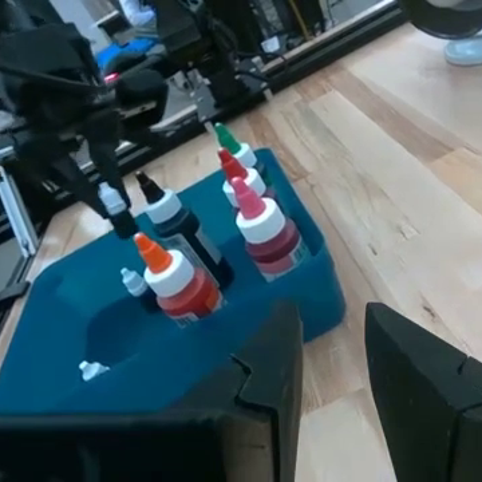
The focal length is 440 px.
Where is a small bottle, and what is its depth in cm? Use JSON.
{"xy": [277, 248], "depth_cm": 25.6}
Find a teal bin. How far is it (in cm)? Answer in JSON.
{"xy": [86, 322], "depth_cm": 41.7}
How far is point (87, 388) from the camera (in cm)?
26.0
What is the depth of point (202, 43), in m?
0.633
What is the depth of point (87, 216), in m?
0.655
